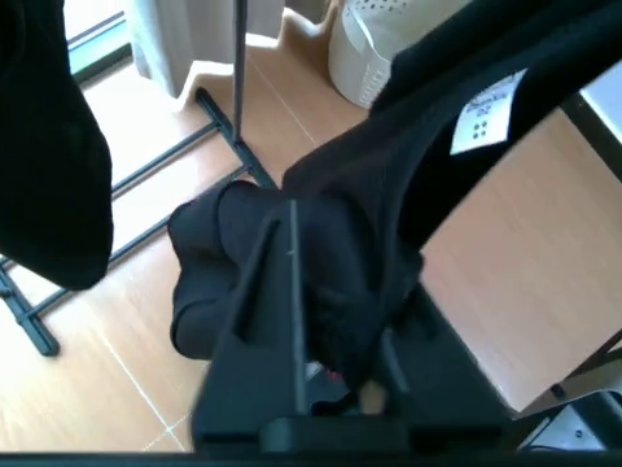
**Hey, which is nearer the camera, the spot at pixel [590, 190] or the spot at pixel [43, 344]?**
The spot at pixel [43, 344].

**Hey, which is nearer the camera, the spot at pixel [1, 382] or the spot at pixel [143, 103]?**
The spot at pixel [1, 382].

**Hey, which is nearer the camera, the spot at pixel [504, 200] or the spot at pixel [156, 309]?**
The spot at pixel [156, 309].

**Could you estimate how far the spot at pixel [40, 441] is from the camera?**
1.066 meters.

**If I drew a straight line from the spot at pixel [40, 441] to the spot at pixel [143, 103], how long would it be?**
0.983 meters.

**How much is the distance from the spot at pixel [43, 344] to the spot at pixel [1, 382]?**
0.146 meters.

